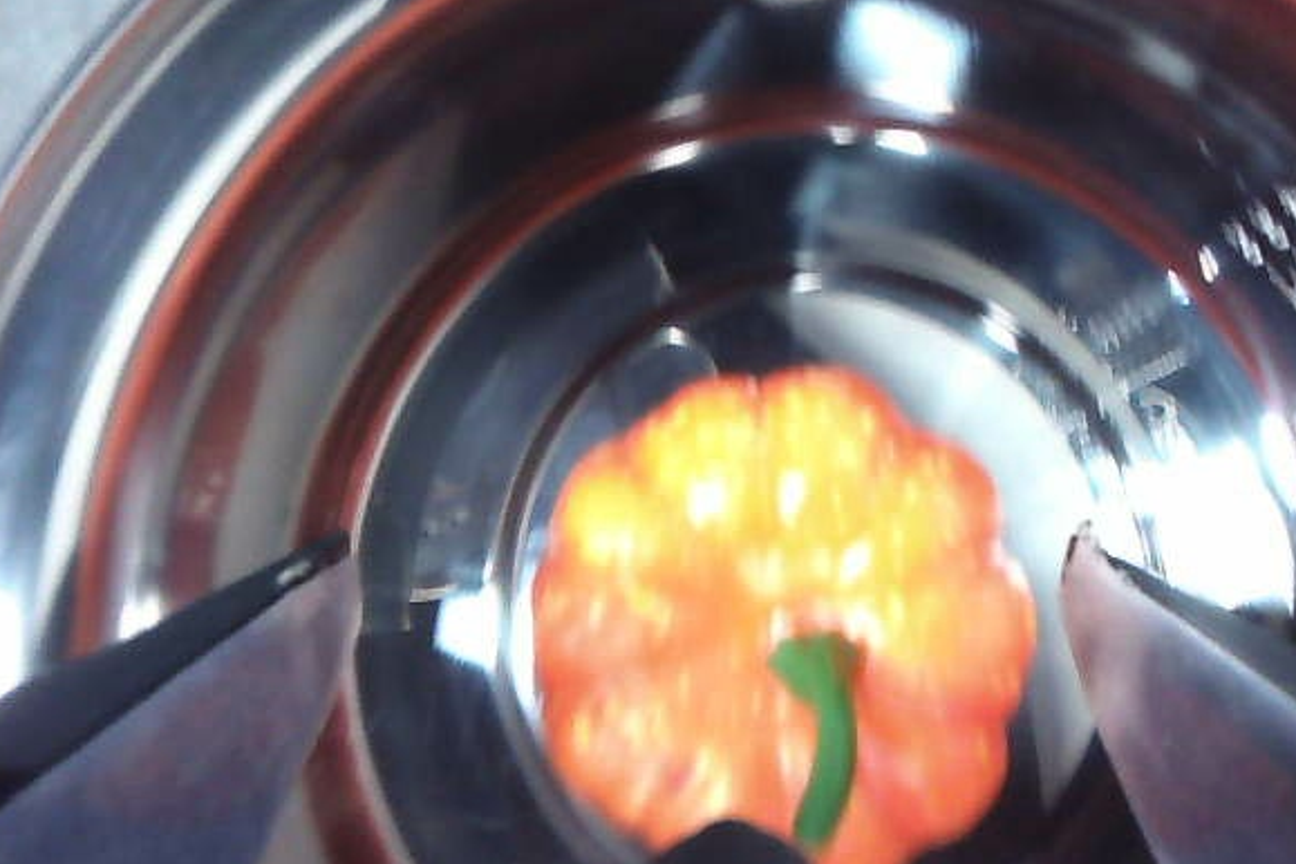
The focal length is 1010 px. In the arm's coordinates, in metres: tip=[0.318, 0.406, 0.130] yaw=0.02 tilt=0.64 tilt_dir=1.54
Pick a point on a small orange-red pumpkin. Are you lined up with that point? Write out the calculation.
Small orange-red pumpkin: pixel (784, 621)
Spot straight below the gripper: (711, 563)
Offset right in the picture ≈ 0.010 m
Offset up in the picture ≈ -0.007 m
Picture right, in the arm's axes = (cos(yaw), sin(yaw)) = (cos(0.02), sin(0.02)) = (1.000, 0.020)
Picture up, in the arm's axes = (-sin(yaw), cos(yaw)) = (-0.020, 1.000)
Move = offset right × picture right + offset up × picture up = 0.010 × (1.000, 0.020) + (-0.007) × (-0.020, 1.000) = (0.010, -0.007) m
Goal = tip + move = (0.318, 0.406) + (0.010, -0.007) = (0.328, 0.399) m
Distance to move = √(0.010² + (-0.007)²) = 0.012 m
Lined up (within 0.02 m)? 0.012 < 0.02, so yes
